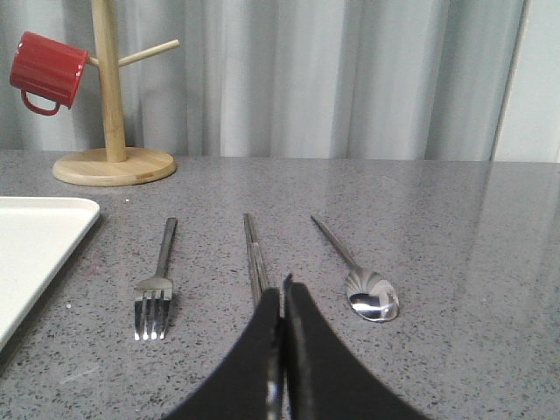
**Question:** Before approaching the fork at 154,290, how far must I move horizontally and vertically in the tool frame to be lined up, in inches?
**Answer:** left 3 in and down 4 in

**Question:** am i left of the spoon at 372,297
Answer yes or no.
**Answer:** yes

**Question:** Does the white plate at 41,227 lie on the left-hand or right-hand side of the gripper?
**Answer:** left

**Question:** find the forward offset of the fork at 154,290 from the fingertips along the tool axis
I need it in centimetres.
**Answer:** about 15 cm

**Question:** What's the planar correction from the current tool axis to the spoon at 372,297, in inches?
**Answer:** right 2 in and down 4 in

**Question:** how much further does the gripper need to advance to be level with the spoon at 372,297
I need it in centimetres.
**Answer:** about 16 cm

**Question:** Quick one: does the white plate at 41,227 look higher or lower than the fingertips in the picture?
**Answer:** higher

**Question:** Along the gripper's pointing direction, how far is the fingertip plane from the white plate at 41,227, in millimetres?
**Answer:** about 264 mm

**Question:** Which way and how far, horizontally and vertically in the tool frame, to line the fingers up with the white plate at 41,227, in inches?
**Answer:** left 9 in and down 4 in

